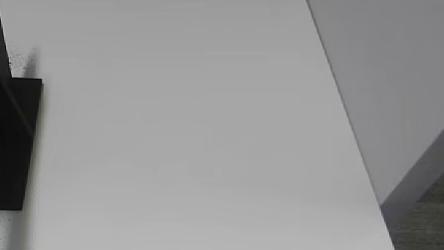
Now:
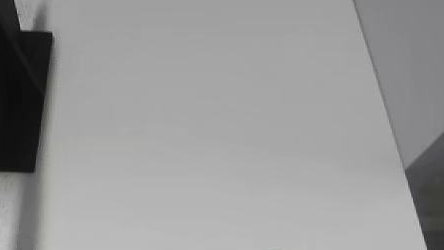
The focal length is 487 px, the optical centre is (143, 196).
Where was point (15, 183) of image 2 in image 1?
[3, 221]
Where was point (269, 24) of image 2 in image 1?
[247, 74]
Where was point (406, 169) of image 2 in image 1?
[381, 205]
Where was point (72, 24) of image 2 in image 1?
[61, 73]
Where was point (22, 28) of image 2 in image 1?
[13, 75]
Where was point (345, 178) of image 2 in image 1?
[326, 214]
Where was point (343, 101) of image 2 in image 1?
[320, 142]
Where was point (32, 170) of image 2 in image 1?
[20, 209]
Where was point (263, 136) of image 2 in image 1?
[245, 175]
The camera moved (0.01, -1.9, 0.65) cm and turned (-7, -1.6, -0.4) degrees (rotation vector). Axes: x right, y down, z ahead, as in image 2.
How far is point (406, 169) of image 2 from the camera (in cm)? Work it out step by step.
In image 1: (381, 205)
Lens distortion: small
Without the rotation = (381, 205) rotated by (7, 1.6, 0.4) degrees = (399, 147)
Parallax in y = 147 - 169 = -22 px
Pixels from centre = 147 - 196 = -49 px
Depth = (focal length * move down - pixels from centre * move ahead) / parallax = (487 * (-1.9) - (-49) * 0.65) / (-22) = (-925.3 - (-31.85)) / (-22) = -893.45 / (-22) = 40.6 cm
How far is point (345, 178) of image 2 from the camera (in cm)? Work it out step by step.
In image 1: (326, 214)
Lens distortion: small
Without the rotation = (326, 214) rotated by (7, 1.6, 0.4) degrees = (342, 156)
Parallax in y = 156 - 178 = -22 px
Pixels from centre = 156 - 196 = -40 px
Depth = (focal length * move down - pixels from centre * move ahead) / parallax = (487 * (-1.9) - (-40) * 0.65) / (-22) = (-925.3 - (-26)) / (-22) = -899.3 / (-22) = 40.9 cm
